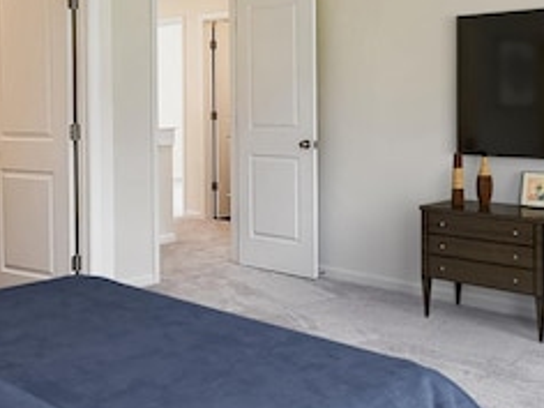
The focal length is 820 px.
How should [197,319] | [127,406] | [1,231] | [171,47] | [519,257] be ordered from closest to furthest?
[127,406] < [197,319] < [519,257] < [1,231] < [171,47]

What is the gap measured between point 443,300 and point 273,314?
42.4 inches

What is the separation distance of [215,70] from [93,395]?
6693 mm

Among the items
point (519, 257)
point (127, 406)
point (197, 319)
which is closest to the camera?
point (127, 406)

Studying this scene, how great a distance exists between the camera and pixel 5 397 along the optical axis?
1634mm

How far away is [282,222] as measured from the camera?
19.4ft

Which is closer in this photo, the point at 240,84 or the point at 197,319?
the point at 197,319

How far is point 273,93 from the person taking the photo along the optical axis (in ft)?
19.1

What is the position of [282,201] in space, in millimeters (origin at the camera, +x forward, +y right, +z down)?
(5893, 77, -31)

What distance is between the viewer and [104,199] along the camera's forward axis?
4708 mm

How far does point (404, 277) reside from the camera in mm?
5399

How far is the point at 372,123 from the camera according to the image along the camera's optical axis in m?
5.44

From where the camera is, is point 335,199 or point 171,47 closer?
point 335,199

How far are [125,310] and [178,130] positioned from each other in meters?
6.40

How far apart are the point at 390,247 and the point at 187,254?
6.15ft

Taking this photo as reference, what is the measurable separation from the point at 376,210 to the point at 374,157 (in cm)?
35

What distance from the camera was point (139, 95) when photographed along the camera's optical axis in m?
5.51

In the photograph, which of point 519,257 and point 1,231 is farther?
point 1,231

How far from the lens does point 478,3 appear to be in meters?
4.75

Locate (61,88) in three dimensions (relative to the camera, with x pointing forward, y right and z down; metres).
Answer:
(4.63, -1.20, -0.66)

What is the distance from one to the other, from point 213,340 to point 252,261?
398 centimetres

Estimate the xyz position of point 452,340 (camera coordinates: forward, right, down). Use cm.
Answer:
(433, 94, 69)

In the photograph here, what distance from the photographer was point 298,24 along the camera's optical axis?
558cm
